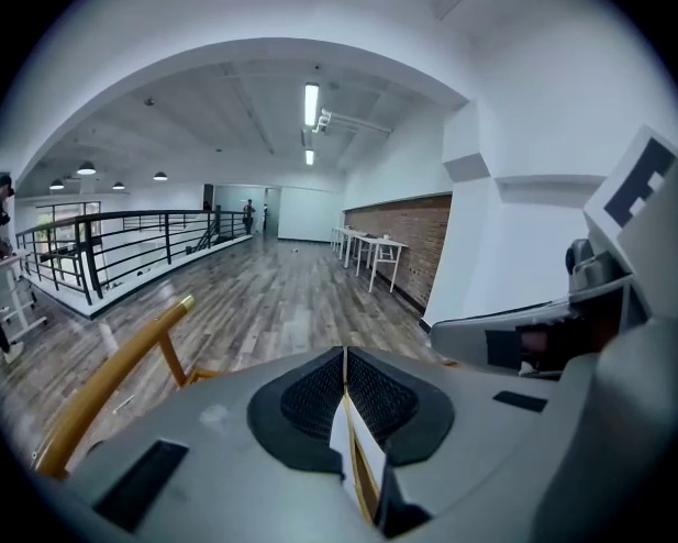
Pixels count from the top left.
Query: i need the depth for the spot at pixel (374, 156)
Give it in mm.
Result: 3191
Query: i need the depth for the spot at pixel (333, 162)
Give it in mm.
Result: 5040
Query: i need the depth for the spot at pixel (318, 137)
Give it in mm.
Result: 3561
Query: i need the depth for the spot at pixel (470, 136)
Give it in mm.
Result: 825
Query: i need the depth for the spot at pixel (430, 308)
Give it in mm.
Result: 1525
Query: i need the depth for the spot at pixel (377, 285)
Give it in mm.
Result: 2740
